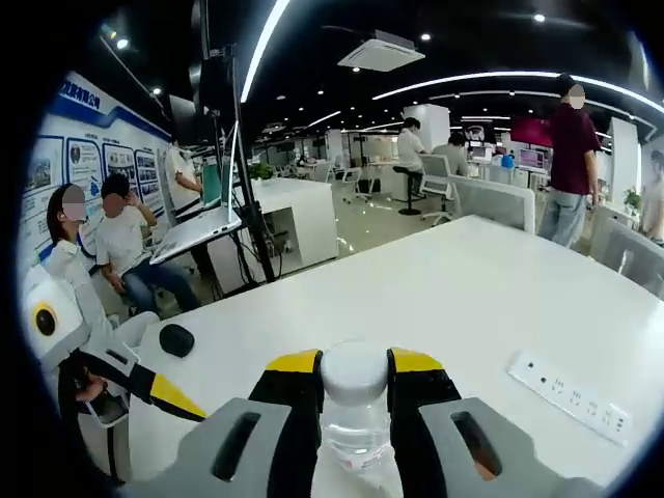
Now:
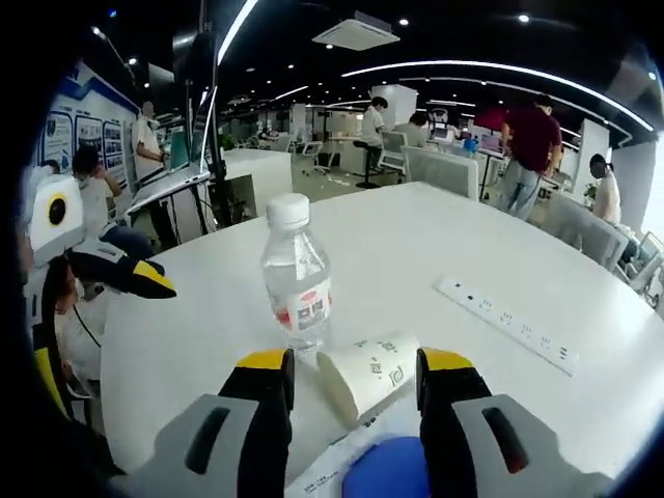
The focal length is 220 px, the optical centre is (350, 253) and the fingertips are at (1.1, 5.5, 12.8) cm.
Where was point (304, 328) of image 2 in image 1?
[365, 467]
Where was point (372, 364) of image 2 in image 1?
out of view
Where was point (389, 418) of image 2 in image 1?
out of view
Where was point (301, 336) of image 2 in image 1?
[361, 470]
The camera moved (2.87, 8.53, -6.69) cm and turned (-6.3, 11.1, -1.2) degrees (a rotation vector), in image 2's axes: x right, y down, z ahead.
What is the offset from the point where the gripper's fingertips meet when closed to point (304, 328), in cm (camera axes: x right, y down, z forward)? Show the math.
In image 1: (365, 467)
Lens distortion: too large to triangulate
Depth by eye ≈ 19.4 cm
Right of the camera ≈ -4.3 cm
Down from the camera ≈ 7.0 cm
From the fingertips = (right, down, depth) - fingertips = (-4.3, 7.0, 19.4) - (1.1, 5.5, 12.8) = (-5.4, 1.5, 6.6) cm
Between the fingers? no
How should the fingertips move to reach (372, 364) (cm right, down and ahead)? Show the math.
In image 1: out of view, so can't triangulate
Depth by eye ≈ 17.0 cm
Right of the camera ≈ 1.9 cm
Down from the camera ≈ 9.4 cm
From the fingertips = (right, down, depth) - fingertips = (1.9, 9.4, 17.0) - (1.1, 5.5, 12.8) = (0.8, 3.9, 4.2) cm
Between the fingers? no
